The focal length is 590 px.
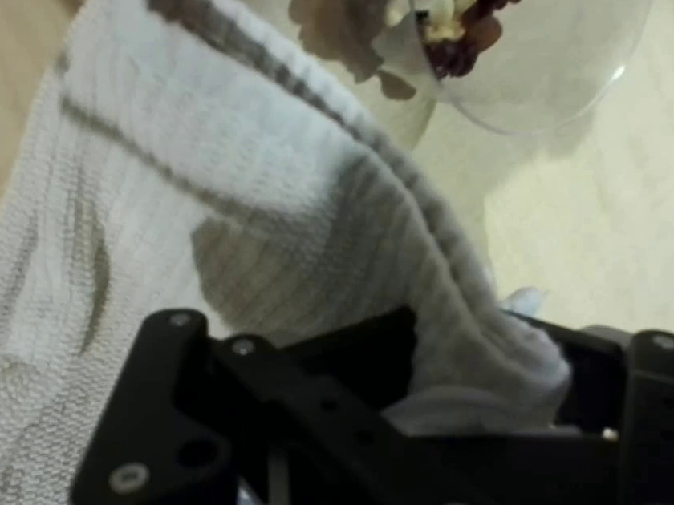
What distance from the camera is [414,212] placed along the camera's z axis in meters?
0.140

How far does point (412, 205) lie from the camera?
141 millimetres

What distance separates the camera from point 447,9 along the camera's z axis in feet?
0.621

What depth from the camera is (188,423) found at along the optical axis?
0.307 ft

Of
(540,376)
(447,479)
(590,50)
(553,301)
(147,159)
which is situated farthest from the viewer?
(553,301)

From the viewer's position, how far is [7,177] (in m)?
0.173

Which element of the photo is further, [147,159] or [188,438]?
[147,159]

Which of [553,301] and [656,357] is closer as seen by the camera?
[656,357]

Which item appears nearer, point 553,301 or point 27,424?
point 27,424

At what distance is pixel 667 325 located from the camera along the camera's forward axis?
1.177 feet

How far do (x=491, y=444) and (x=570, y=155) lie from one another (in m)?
0.220

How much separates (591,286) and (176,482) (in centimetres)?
28.2

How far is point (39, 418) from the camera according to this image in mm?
183

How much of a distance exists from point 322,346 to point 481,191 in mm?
165

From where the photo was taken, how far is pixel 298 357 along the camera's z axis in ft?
0.379

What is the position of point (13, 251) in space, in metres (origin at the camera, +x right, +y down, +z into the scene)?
(-0.097, 0.000, 0.174)

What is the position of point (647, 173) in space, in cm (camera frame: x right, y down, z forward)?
(16.1, -4.1, 31.1)

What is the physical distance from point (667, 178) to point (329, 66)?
0.211 m

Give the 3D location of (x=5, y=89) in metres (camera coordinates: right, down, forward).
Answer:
(-0.096, -0.047, 0.167)

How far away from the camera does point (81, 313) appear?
0.592 feet

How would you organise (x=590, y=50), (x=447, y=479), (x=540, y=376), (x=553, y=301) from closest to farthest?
(x=447, y=479), (x=540, y=376), (x=590, y=50), (x=553, y=301)

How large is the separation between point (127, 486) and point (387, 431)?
37 millimetres

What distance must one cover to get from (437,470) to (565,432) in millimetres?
27
